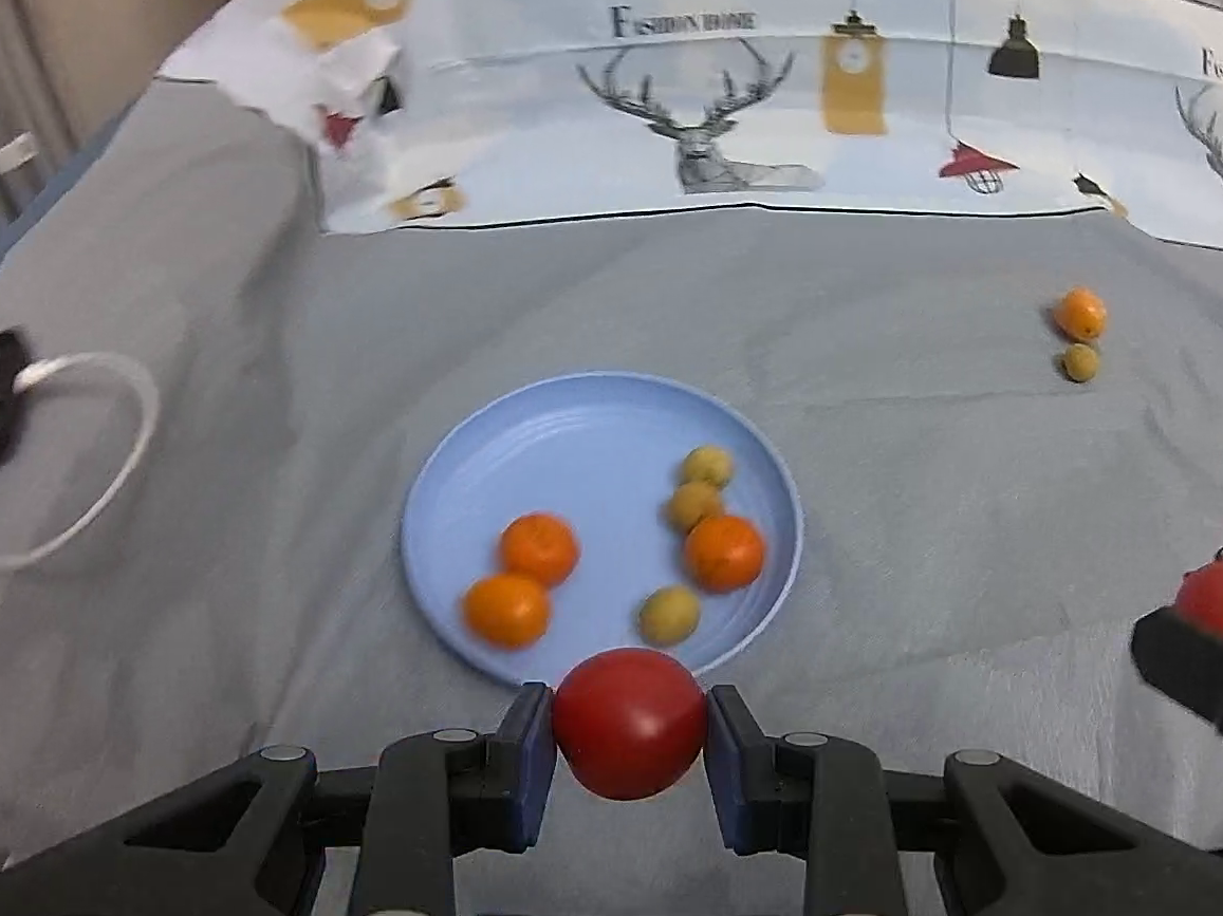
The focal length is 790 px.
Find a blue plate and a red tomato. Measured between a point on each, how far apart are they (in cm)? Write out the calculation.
Blue plate: at (550, 431), depth ~ 43.8 cm
Red tomato: at (627, 721), depth ~ 13.4 cm
Offset across the image ~ 9.4 cm
Depth offset = 43.8 - 13.4 = 30.4 cm
Straight-line distance = sqrt(offset across the image**2 + depth offset**2) = sqrt(9.4**2 + 30.4**2) = 31.8 cm
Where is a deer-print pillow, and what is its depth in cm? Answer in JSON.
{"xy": [762, 114], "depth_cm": 65.0}
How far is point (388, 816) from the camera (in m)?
0.080
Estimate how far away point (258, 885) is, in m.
0.065
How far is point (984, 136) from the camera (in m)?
0.639
